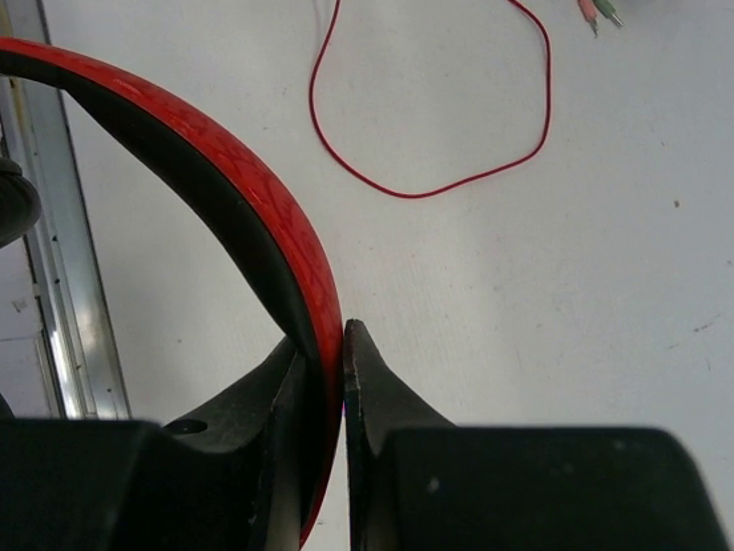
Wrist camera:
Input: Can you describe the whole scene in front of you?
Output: I see a white, slightly marked surface with a metal strip along its left side. Between my two dark fingers is a curved red band with a black inner side, probably a headphone headband. A thin red cable loops across the surface near the top, and pink and green plugs lie in the top right.
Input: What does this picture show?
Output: My dark gripper fingers are closed around a curved red and black band that looks like the headband of a pair of headphones, above a white surface with a red cable on it.
Input: Tell me how far into the scene the point at (488,144) sits, measured from the camera. (in meters) Digits only.
Output: 0.435
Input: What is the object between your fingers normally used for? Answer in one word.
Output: Listening
Input: Seen from the camera, which is farther off, the point at (420,333) or the headphones at pixel (193,168)?
Output: point at (420,333)
Input: Along the viewing direction, how far away is the point at (372,348), in meters? Digits only.
Output: 0.128
Input: Which object, the point at (230,298) or the point at (604,236), has more distance to the camera?
Output: point at (604,236)
